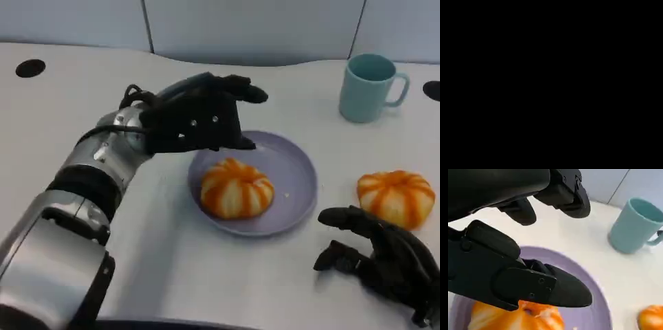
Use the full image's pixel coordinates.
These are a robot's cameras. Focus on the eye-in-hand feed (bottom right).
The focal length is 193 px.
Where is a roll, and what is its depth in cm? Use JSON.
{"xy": [516, 328], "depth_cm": 19.4}
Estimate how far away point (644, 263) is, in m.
0.409
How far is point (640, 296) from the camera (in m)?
0.341
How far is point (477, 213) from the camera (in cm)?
36.8
